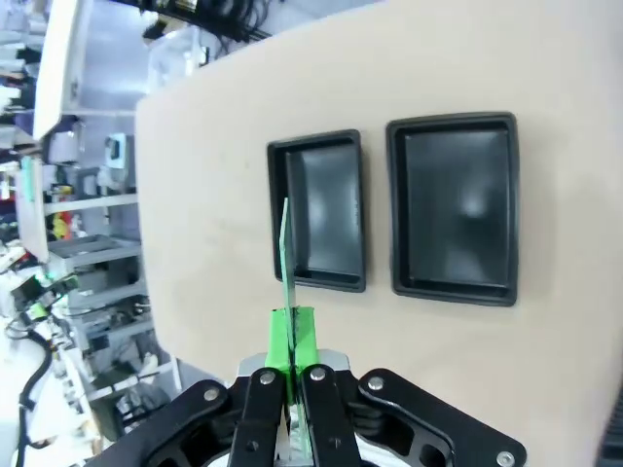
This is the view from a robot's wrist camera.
What's the depth of point 91,113 in this frame? Answer: Somewhere near 1550 millimeters.
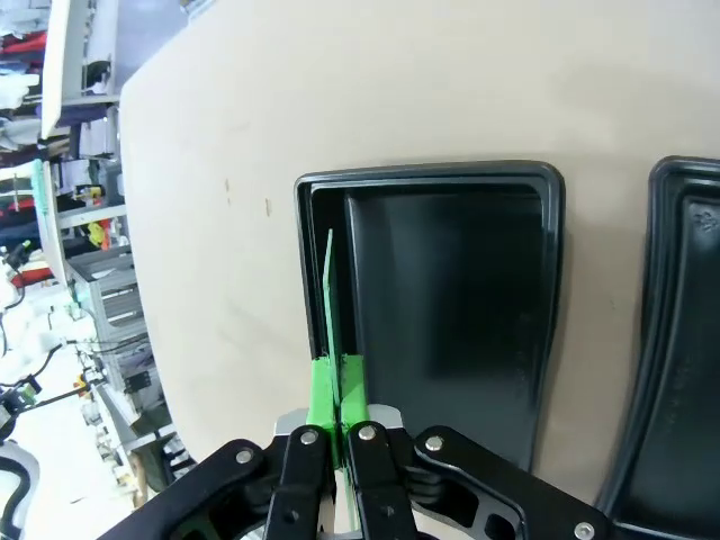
What's the depth of the black tray floor @ 451,305 in this frame? Answer: Somewhere near 200 millimeters.
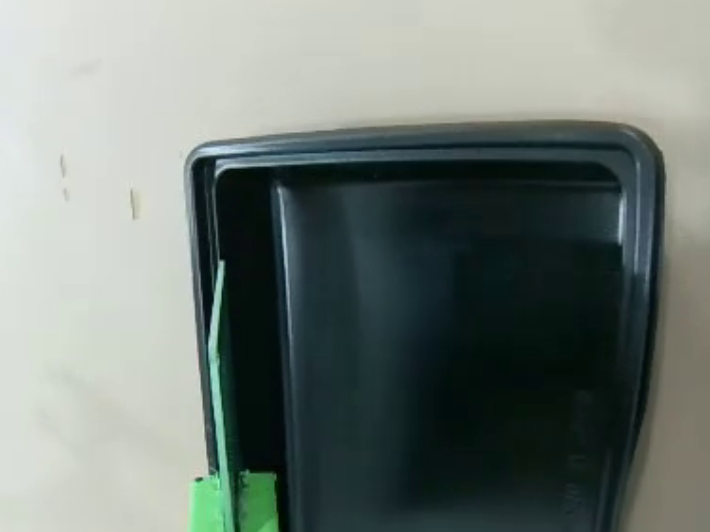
What's the depth of point 353,241 in this frame? Answer: Somewhere near 210 millimeters.
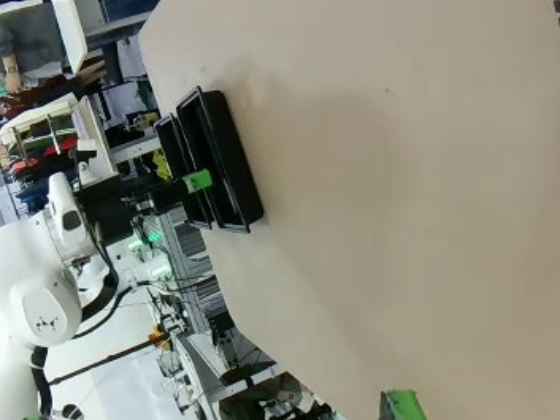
What's the depth of point 257,221 in this frame? Answer: Somewhere near 741 millimeters.
